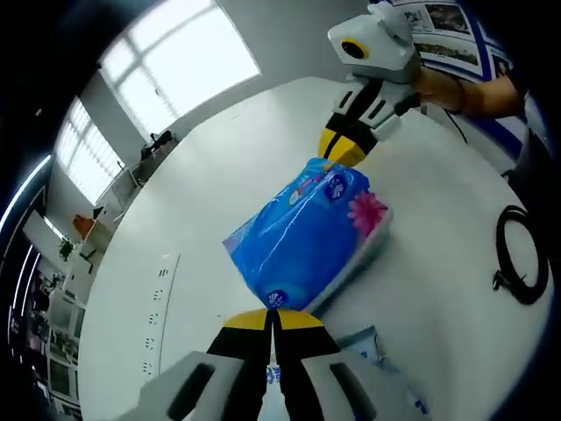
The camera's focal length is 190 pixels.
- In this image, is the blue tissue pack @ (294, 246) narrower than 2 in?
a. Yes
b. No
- b
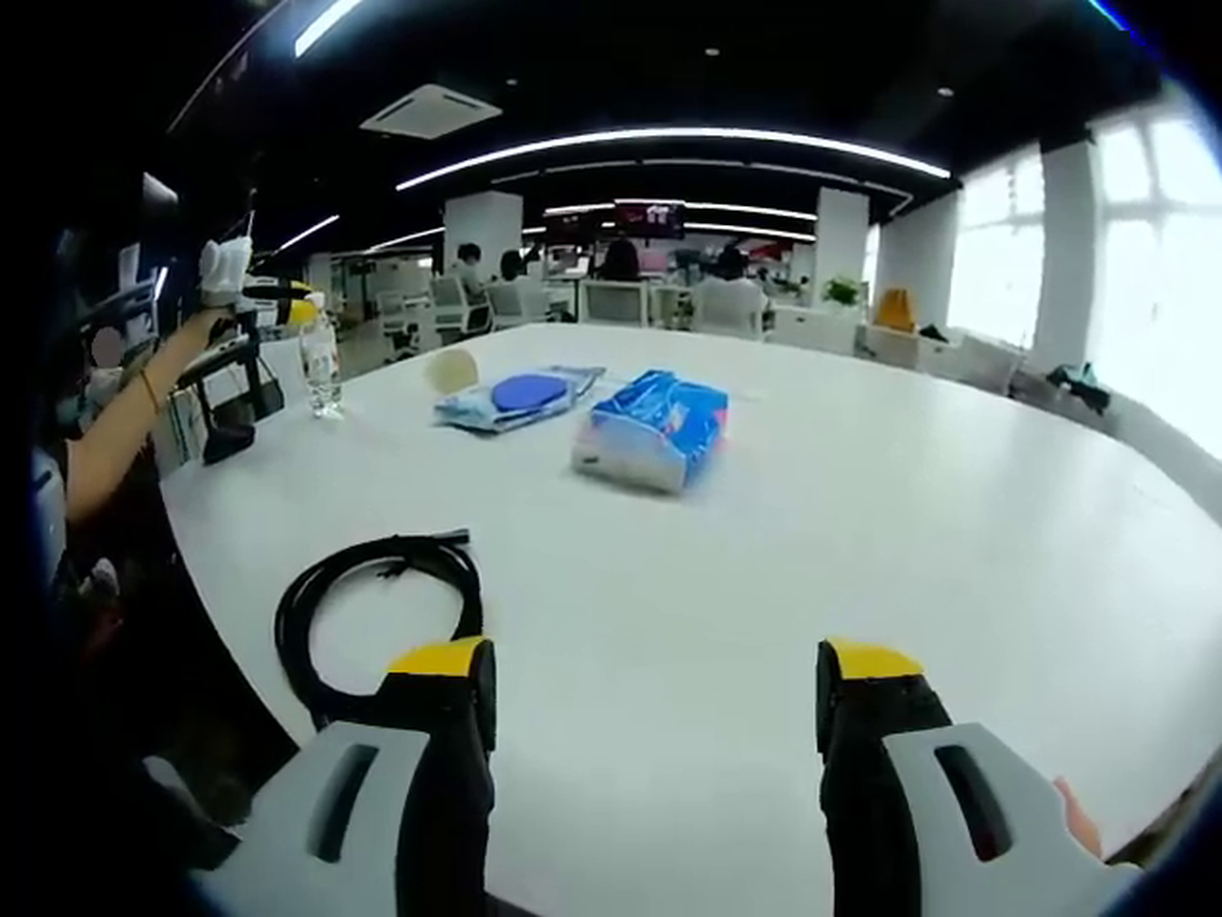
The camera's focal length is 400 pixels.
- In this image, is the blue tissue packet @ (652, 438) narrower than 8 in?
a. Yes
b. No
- a
